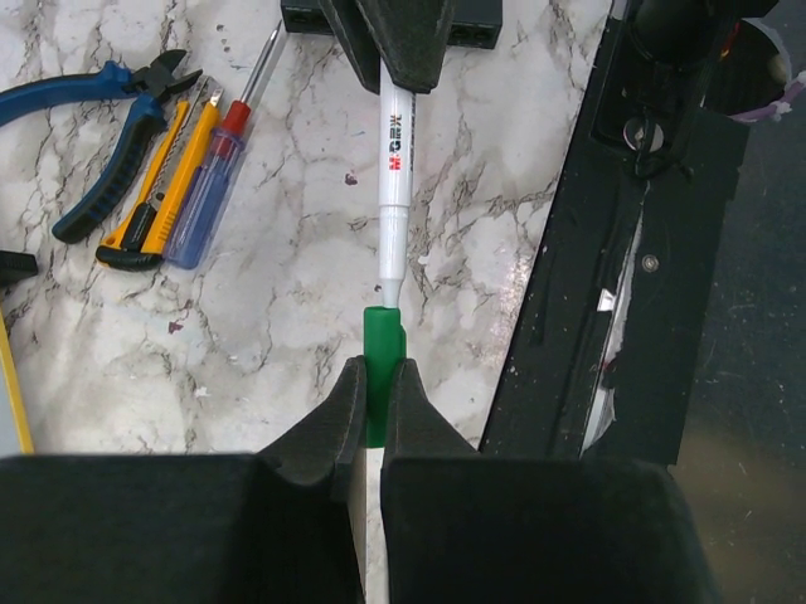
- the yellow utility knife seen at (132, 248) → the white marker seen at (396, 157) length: 24 centimetres
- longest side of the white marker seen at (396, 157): 6 centimetres
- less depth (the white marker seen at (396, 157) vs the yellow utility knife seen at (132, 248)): the white marker
